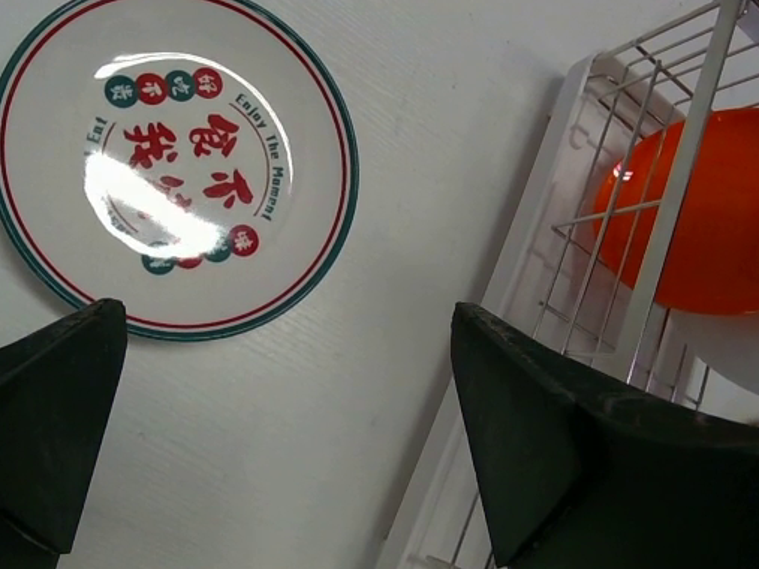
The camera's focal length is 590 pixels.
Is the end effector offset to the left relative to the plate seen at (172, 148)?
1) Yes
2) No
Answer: 2
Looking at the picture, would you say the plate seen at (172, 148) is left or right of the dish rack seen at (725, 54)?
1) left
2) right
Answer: 1
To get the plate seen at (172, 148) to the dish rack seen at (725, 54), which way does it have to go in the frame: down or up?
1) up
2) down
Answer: 1
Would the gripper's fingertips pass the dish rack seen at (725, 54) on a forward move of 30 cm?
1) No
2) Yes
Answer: 2
